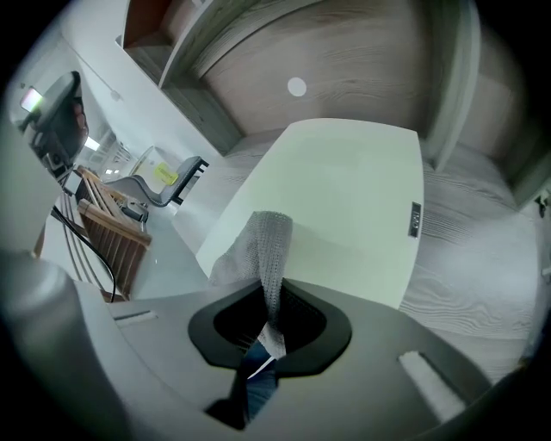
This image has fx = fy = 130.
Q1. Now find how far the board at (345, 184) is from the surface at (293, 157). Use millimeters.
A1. about 95 millimetres

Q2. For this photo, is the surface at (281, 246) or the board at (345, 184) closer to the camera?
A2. the surface at (281, 246)

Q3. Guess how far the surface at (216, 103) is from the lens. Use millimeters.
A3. about 359 millimetres

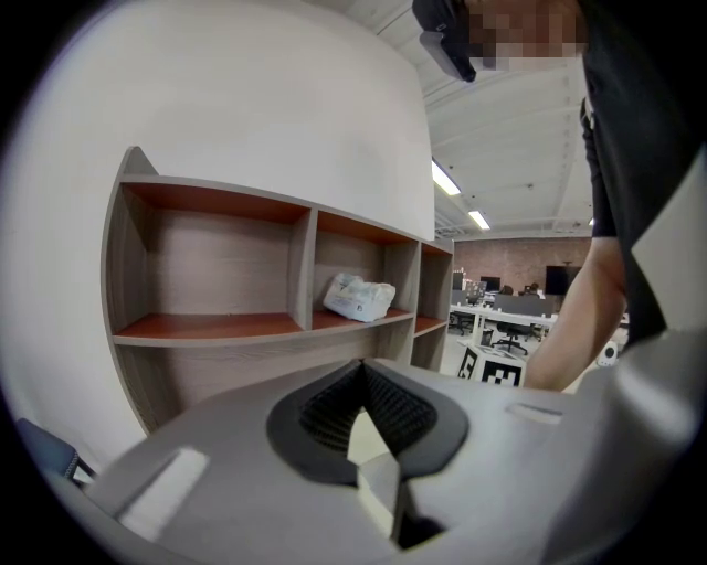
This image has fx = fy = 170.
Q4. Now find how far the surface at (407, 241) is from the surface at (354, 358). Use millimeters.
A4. about 389 millimetres

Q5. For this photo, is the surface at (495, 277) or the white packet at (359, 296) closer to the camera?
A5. the white packet at (359, 296)

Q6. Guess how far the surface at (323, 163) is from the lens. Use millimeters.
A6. about 376 millimetres

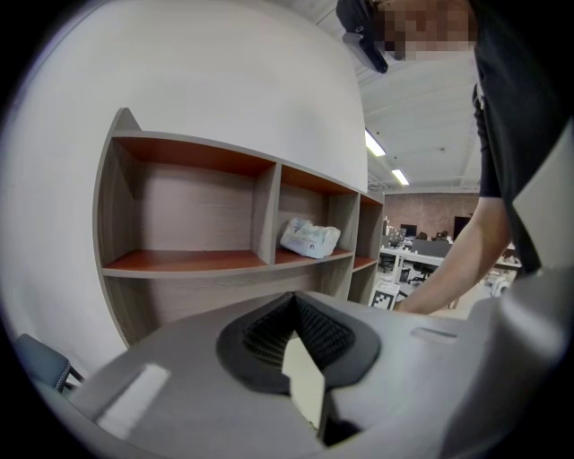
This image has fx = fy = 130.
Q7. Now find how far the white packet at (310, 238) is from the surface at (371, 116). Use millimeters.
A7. about 2469 millimetres

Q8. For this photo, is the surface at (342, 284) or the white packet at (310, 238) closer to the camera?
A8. the white packet at (310, 238)

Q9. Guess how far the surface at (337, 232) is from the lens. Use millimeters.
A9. about 360 millimetres

